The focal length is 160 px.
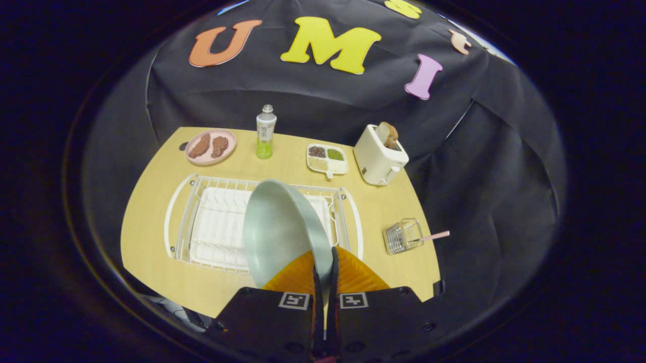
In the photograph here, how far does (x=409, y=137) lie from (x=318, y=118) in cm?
55.8

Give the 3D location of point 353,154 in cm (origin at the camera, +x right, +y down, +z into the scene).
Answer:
(11.8, -16.6, 73.0)

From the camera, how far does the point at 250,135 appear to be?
1.991 ft

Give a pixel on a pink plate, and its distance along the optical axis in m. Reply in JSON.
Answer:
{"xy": [210, 146], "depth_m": 0.486}

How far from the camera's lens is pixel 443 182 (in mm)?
837

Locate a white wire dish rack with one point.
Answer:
(202, 221)

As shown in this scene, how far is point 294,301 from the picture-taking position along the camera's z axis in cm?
5.8

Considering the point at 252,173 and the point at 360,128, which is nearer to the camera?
the point at 252,173

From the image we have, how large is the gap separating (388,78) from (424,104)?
274 mm

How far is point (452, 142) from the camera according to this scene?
2.523 feet

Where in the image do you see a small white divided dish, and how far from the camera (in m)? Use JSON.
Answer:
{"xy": [327, 159], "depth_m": 0.624}

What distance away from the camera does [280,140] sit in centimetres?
63.6

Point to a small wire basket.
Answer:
(402, 236)

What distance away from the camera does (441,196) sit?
84.0 cm

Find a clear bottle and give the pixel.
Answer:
(266,132)

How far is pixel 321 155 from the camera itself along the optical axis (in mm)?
631

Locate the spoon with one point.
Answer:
(434,236)

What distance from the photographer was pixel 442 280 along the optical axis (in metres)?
0.379

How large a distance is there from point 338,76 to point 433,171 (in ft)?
2.910

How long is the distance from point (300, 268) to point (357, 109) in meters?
0.773

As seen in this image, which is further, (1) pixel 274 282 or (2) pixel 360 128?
(2) pixel 360 128

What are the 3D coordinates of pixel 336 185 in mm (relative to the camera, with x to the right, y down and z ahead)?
(32, -1, 562)
